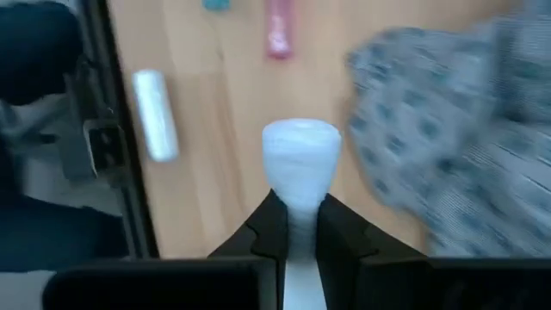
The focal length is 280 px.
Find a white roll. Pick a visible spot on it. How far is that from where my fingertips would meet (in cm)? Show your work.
Where the fingertips would meet: at (301, 201), depth ≈ 10.9 cm
White roll: at (156, 112), depth ≈ 22.8 cm
Ahead = object depth - fingertip depth = 22.8 - 10.9 = 11.9 cm
Right of the fingertips ≈ -10.7 cm
Down from the fingertips ≈ -5.2 cm
Distance = √(ahead² + right² + down²) = √(11.9² + (-10.7)² + (-5.2)²) = 16.8 cm
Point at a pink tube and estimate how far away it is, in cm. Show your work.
Position in the image: (278, 34)
Edge pixels: (267, 30), (292, 30)
Apparent size = 292 - 267 = 25 px
Real size ≈ 2.3 cm
Depth = focal length × real size / apparent size = 280 × 2.3 / 25 = 25.8 cm
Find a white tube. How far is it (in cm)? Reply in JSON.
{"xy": [300, 155], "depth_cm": 8.9}
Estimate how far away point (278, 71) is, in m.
0.256
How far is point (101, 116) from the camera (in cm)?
24.8
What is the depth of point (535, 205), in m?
0.185
